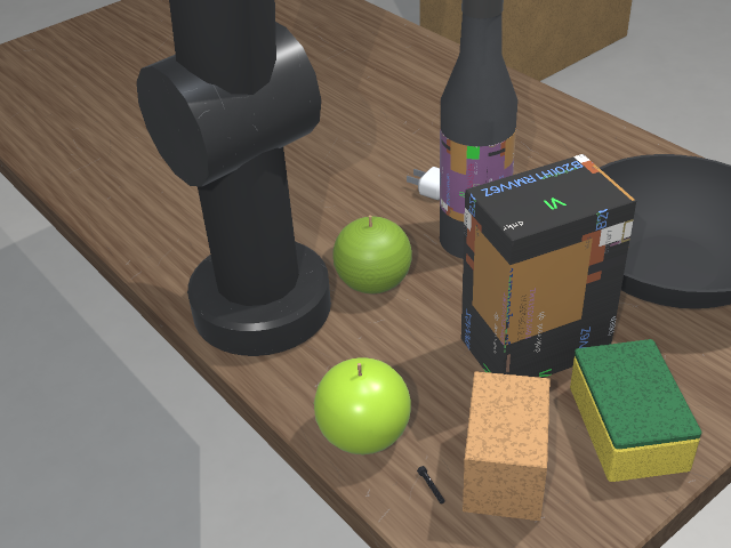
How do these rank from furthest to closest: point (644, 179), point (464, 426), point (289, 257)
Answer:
point (644, 179), point (289, 257), point (464, 426)

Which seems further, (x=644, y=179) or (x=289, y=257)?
(x=644, y=179)

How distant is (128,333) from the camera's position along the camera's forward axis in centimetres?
181.8

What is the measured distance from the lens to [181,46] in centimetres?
58.7

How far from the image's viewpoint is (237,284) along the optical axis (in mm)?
713

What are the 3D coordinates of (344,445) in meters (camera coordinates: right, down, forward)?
(-0.014, 0.115, 0.629)

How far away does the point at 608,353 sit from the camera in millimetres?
662

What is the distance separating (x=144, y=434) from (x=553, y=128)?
0.98m

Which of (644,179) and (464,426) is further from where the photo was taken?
(644,179)

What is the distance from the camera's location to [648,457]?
2.015ft

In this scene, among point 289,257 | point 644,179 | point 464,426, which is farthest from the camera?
point 644,179

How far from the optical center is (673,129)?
2.27 metres

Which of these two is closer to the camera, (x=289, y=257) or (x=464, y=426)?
(x=464, y=426)

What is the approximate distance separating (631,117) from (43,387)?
1.50 metres

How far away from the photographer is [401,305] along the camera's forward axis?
2.522 feet

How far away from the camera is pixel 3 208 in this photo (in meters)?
2.15

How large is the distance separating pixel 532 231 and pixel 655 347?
0.14 meters

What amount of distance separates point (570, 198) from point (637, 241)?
207 millimetres

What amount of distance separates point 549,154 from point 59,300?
1276 mm

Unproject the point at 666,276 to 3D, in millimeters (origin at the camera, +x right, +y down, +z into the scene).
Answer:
(245, 2, 774)

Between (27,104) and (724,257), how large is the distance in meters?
0.74

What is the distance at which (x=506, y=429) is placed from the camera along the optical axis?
0.59 metres

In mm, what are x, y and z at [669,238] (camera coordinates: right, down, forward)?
(259, -31, 812)
